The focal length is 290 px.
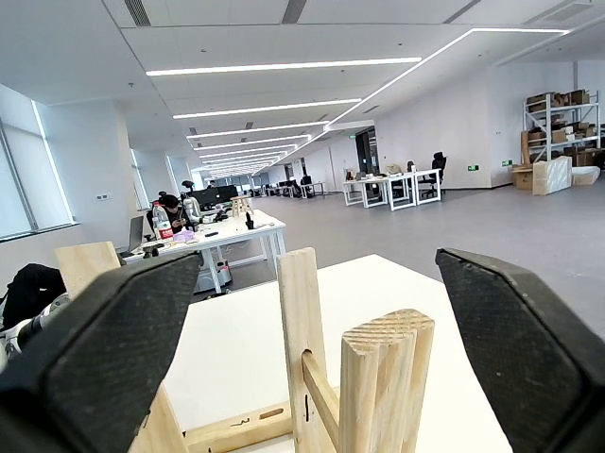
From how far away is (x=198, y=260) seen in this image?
9.6 centimetres

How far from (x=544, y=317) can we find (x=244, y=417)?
1.315 feet

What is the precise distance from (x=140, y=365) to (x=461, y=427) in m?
0.378

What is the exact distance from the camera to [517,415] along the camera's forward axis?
6.2 centimetres

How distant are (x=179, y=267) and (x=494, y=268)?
86mm

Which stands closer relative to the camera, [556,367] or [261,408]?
[556,367]

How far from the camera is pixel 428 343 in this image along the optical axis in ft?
0.429

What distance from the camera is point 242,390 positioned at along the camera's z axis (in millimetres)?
456

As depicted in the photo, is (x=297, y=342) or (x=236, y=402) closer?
(x=297, y=342)

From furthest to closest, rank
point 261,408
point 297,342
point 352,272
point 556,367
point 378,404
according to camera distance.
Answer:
point 352,272 > point 261,408 > point 297,342 > point 378,404 > point 556,367

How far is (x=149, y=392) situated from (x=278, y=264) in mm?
191

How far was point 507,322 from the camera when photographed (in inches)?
2.56

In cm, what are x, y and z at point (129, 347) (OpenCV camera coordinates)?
(-4.1, 2.4, 6.4)

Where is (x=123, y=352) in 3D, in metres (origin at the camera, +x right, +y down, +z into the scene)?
(-0.041, 0.024, 0.062)

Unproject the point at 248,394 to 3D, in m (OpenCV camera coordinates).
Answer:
(-0.103, 0.239, 0.444)

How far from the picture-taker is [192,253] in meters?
0.093

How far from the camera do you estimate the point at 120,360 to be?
0.202 ft

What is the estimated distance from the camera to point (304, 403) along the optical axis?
0.262 metres

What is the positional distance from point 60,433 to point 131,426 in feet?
0.059

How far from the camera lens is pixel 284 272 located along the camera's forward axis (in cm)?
25.9

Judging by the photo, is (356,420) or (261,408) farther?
(261,408)

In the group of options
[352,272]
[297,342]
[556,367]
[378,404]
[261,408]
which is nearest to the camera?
[556,367]
